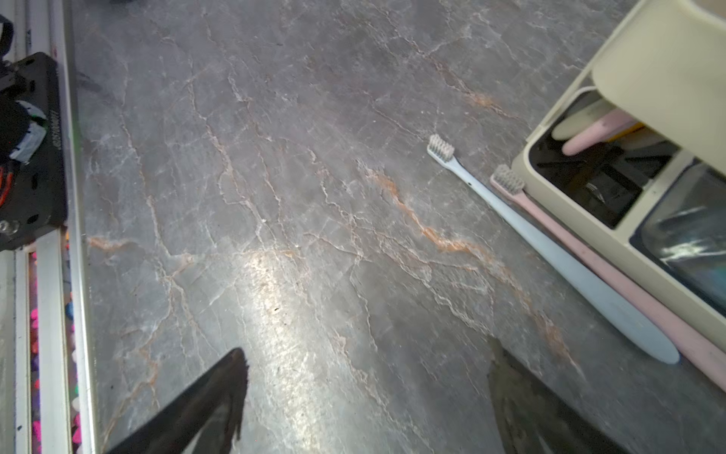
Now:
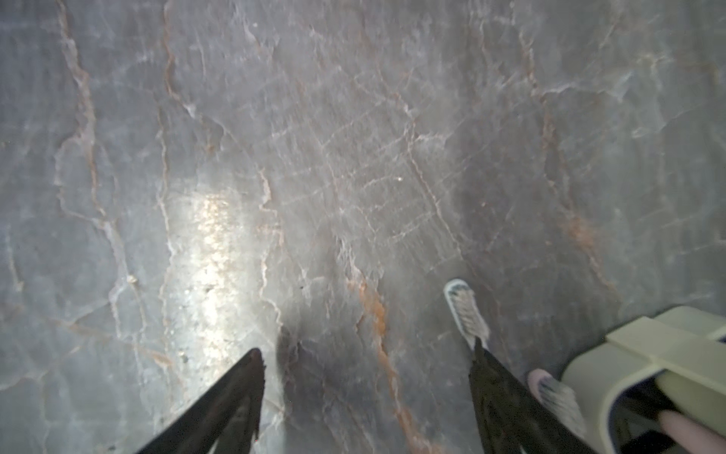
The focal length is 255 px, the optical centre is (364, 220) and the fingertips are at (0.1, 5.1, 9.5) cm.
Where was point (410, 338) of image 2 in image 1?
[412, 190]
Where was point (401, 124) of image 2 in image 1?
[365, 99]
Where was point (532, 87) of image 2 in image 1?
[422, 54]
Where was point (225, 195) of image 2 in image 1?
[295, 165]
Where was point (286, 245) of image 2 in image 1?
[330, 174]
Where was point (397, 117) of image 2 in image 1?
[362, 97]
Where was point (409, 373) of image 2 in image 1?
[420, 208]
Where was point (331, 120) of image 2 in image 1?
[332, 113]
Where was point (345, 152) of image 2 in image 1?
[344, 122]
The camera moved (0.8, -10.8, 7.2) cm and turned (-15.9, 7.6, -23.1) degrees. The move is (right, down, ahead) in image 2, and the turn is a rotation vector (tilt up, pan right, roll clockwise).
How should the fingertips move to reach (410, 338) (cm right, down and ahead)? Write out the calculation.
Same point in image 1: (412, 190)
Lens distortion: small
With the camera's turn undone = (412, 190) rotated by (15.9, -7.6, 23.1) degrees = (403, 133)
Parallax in y = 133 − 338 = -205 px
Pixels from centre = 133 − 220 = -87 px
Depth = (focal length × move down − pixels from centre × move ahead) ÷ parallax = (255 × (-10.8) − (-87) × 7.2) ÷ (-205) = (-2754 − (-626.4)) ÷ (-205) = -2127.6 ÷ (-205) = 10.4 cm
Right of the camera ≈ 1.9 cm
Down from the camera ≈ 4.5 cm
From the fingertips = (right, down, depth) − fingertips = (1.9, 4.5, 10.4) − (0.1, 5.1, 9.5) = (1.8, -0.6, 0.9) cm
Would closing now pinch that exact spot? maybe
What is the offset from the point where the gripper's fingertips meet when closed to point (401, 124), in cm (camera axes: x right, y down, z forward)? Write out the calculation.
Same point in image 1: (365, 99)
Lens distortion: small, but non-square pixels can throw off triangulation
Depth by eye ≈ 11.0 cm
Right of the camera ≈ 1.6 cm
Down from the camera ≈ -3.9 cm
From the fingertips = (right, down, depth) − fingertips = (1.6, -3.9, 11.0) − (0.1, 5.1, 9.5) = (1.5, -9.0, 1.5) cm
Would closing now pinch that exact spot? no
